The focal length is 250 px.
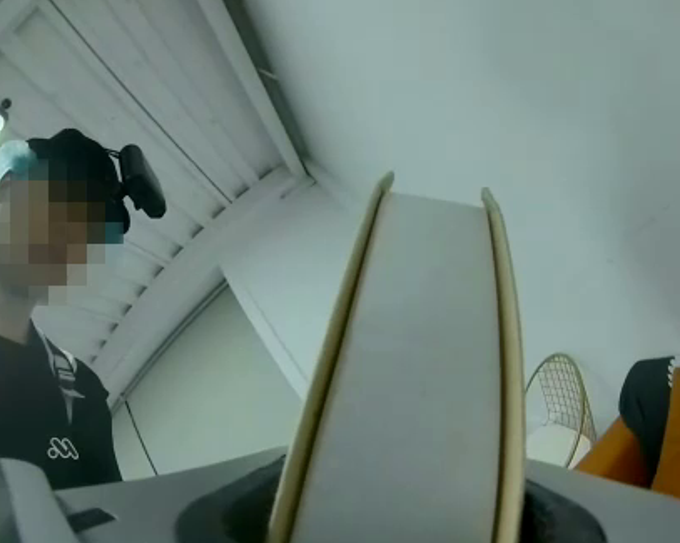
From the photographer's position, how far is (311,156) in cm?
207.2

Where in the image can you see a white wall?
(610, 94)

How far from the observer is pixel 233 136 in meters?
1.877

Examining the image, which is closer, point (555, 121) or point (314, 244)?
point (555, 121)

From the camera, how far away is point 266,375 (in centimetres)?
177.2

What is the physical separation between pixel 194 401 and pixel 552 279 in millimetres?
2449

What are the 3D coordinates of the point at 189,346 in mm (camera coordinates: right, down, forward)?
(-1343, 604, 2067)

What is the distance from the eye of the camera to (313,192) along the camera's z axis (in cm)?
208.6

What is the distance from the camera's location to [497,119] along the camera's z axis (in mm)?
450

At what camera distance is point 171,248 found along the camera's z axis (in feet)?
6.954

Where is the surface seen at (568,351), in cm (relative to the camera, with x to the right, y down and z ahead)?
(69.4, 22.1, 54.8)

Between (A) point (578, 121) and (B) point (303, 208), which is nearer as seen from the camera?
(A) point (578, 121)

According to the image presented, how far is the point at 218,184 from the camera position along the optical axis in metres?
2.063

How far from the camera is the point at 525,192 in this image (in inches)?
19.25

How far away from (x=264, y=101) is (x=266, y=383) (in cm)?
196.6

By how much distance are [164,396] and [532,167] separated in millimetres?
2814

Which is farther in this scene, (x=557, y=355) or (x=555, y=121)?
(x=557, y=355)

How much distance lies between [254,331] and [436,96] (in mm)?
1884

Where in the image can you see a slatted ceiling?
(142,42)
